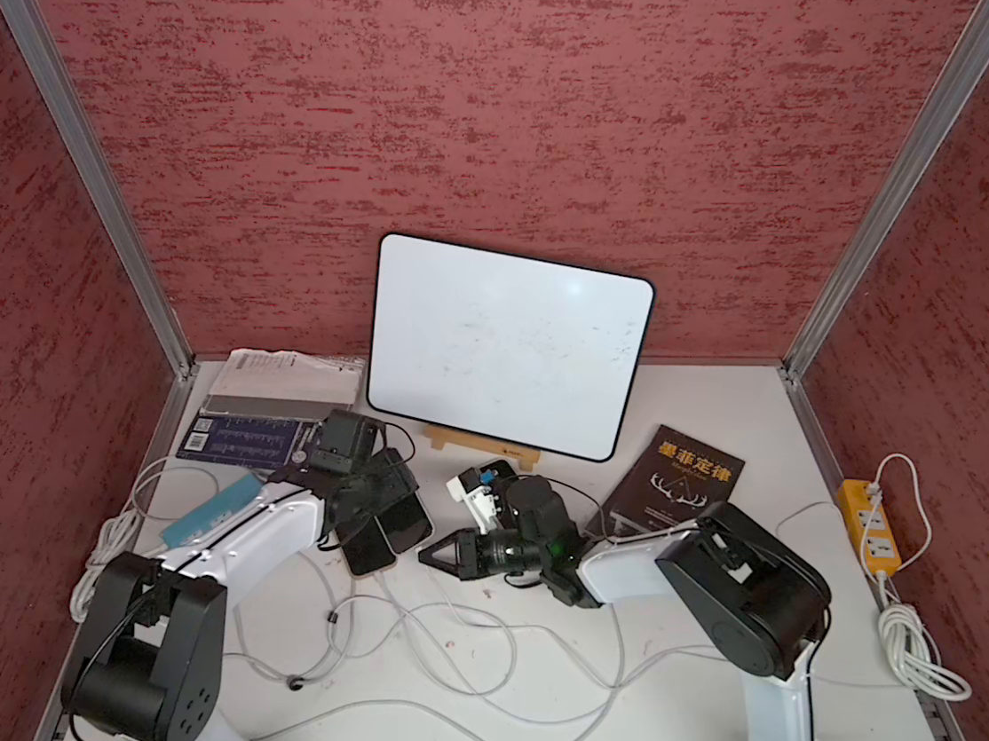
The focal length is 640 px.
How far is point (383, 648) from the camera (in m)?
0.880
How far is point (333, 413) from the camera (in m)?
0.733
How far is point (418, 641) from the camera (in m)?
0.891
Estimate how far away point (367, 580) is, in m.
0.940
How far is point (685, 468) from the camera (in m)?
1.046
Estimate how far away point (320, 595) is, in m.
0.942
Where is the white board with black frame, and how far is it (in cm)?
(531, 351), 98.2 cm
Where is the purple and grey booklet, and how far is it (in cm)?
(259, 402), 111.9 cm
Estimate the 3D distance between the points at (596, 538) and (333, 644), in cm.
39.1
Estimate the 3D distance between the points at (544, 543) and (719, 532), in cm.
22.4
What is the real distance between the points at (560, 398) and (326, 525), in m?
0.453
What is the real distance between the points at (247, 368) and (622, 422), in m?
0.683
